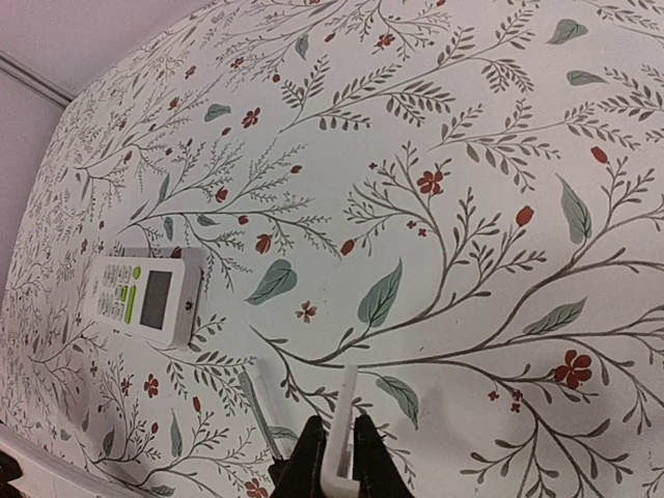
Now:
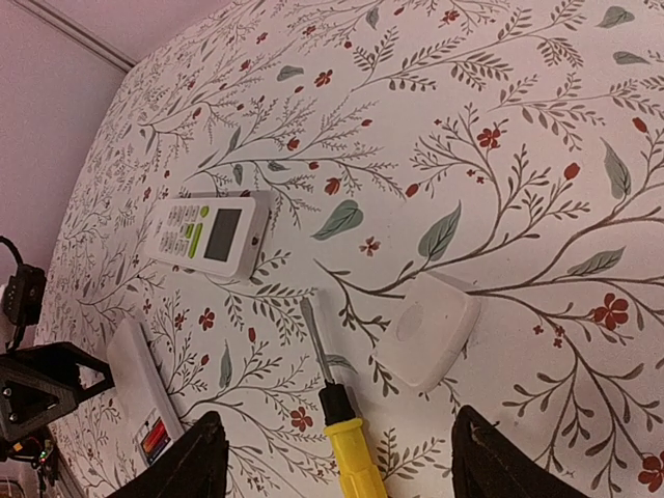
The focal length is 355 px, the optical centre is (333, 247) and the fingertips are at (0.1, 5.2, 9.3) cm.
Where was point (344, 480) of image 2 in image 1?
out of view
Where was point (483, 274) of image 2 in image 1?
[430, 339]
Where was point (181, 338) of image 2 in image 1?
[129, 404]
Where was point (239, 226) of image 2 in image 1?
[170, 291]
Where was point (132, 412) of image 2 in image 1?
[92, 476]
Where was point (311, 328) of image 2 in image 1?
[252, 401]
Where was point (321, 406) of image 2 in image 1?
[271, 480]
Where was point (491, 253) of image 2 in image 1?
[437, 316]
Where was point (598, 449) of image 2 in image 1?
out of view
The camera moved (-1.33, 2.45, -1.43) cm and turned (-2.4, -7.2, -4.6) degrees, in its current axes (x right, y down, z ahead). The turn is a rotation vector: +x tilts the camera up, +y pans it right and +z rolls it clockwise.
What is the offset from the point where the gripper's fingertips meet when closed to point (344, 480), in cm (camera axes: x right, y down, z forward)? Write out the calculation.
Same point in image 1: out of view, so can't triangulate
Estimated depth ~ 13.9 cm
Right of the camera ~ 0.5 cm
Down from the camera ~ 10.7 cm
Offset = (right, down, depth) - fingertips = (0.5, 10.7, 13.9) - (0.1, 5.2, 9.3) = (0.4, 5.5, 4.6) cm
Between the fingers? no
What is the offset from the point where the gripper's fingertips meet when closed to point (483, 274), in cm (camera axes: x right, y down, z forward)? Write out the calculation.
Same point in image 1: (430, 339)
Lens distortion: small
Corrected for the turn = (430, 339) rotated by (2.4, 7.2, 4.6) degrees = (471, 336)
Shift in y = 336 - 274 = 62 px
Pixels from centre = 336 - 247 = 89 px
Depth = (focal length * move down - pixels from centre * move ahead) / shift = (355 * 2.45 - 89 * (-1.43)) / 62 = (869.75 - (-127.27)) / 62 = 997.02 / 62 = 16.1 cm
Right of the camera ~ 7.3 cm
Down from the camera ~ 1.3 cm
Offset = (right, down, depth) - fingertips = (7.3, 1.3, 16.1) - (0.1, 5.2, 9.3) = (7.2, -3.9, 6.8) cm
Between the fingers? no
